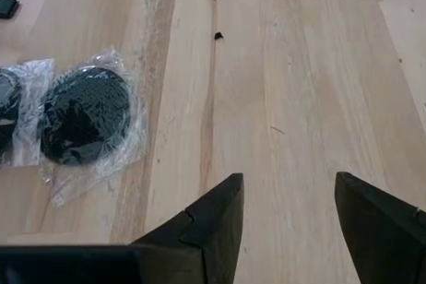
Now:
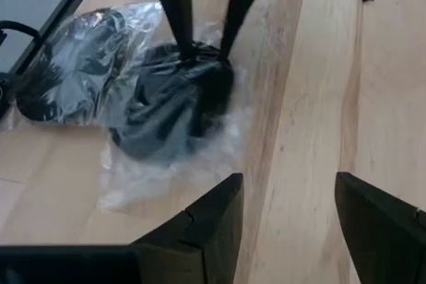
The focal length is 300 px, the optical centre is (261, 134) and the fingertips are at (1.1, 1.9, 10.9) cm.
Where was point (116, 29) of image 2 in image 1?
[11, 85]
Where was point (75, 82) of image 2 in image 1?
out of view
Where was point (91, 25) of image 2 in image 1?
out of view
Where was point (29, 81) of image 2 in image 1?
out of view
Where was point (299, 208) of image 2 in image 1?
[173, 202]
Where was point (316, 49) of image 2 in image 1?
[181, 81]
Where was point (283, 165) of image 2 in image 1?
[160, 173]
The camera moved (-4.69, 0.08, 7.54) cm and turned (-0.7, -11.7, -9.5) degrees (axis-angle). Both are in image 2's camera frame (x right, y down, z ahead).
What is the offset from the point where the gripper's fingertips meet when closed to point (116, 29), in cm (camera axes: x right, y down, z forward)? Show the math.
In image 1: (11, 85)
Lens distortion: small
Without the rotation = (11, 85) rotated by (0.7, 11.7, 9.5) degrees = (110, 57)
Shift in y = 57 - 29 = 28 px
Pixels from centre = 57 - 134 = -77 px
Depth = (focal length * move down - pixels from centre * move ahead) / shift = (300 * 0.08 - (-77) * 7.54) / 28 = (24 - (-580.58)) / 28 = 604.58 / 28 = 21.6 cm
Right of the camera: about -10.6 cm
Down from the camera: about -7.6 cm
Offset = (right, down, depth) - fingertips = (-10.6, -7.6, 21.6) - (1.1, 1.9, 10.9) = (-11.7, -9.5, 10.7) cm
Would the fingertips close on that exact spot? no
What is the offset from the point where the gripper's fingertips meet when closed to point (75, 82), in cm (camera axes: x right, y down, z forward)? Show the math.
In image 1: out of view, so can't triangulate
Depth by eye: about 19.3 cm
Right of the camera: about -12.2 cm
Down from the camera: about -3.4 cm
Offset = (right, down, depth) - fingertips = (-12.2, -3.4, 19.3) - (1.1, 1.9, 10.9) = (-13.3, -5.3, 8.4) cm
Would the fingertips close on that exact spot? no
